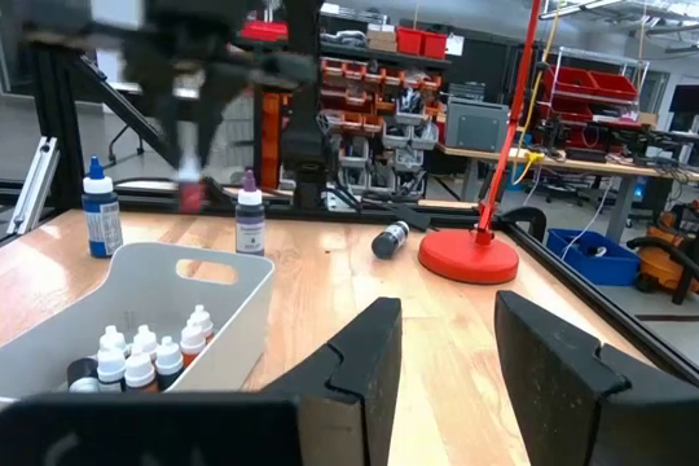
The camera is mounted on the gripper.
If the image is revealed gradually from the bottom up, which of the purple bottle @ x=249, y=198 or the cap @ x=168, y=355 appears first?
the cap
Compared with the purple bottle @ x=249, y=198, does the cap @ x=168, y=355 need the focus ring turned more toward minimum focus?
yes
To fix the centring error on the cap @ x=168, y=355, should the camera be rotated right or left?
left
